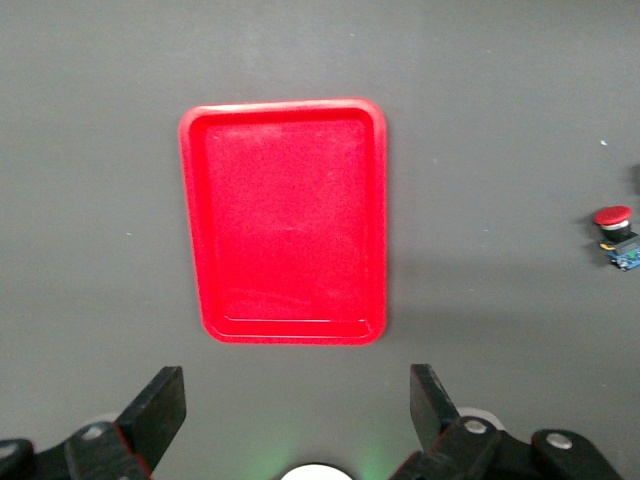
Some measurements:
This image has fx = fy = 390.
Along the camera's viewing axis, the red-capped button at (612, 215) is 0.484 m out.
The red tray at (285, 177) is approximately 0.266 m in width.
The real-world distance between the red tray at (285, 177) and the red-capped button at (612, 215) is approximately 0.422 m.
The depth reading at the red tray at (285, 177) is 0.529 m.
